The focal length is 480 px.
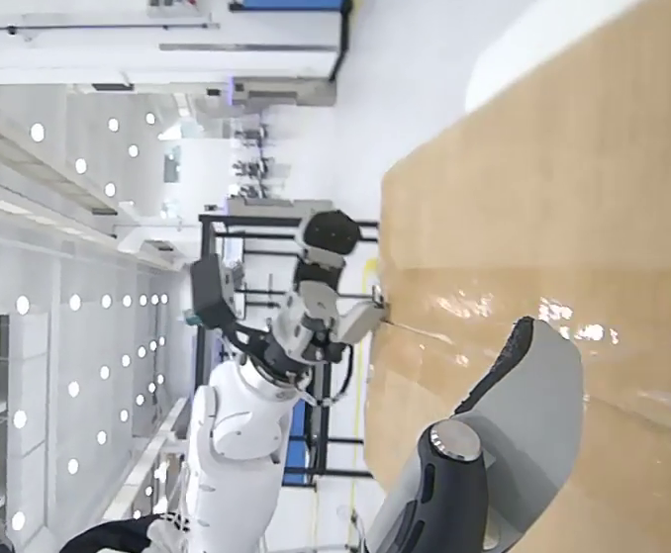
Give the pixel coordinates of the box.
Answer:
[614, 139]

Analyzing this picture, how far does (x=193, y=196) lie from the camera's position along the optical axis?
5860 mm

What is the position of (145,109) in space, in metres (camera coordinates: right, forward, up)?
(-2.449, 5.800, 2.139)

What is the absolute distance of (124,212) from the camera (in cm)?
581.8

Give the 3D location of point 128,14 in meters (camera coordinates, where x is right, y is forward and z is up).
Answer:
(-1.664, 3.609, 2.110)

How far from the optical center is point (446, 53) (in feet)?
7.863

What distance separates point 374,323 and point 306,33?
14.092 ft

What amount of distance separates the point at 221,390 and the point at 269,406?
61 millimetres

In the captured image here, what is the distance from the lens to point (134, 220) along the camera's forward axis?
594.1 cm

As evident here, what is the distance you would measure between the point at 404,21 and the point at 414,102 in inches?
23.24

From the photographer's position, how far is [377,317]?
40.1 centimetres

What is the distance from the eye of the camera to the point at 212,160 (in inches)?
228.45

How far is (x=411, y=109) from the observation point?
9.534 ft

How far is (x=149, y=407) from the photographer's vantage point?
6.283 m
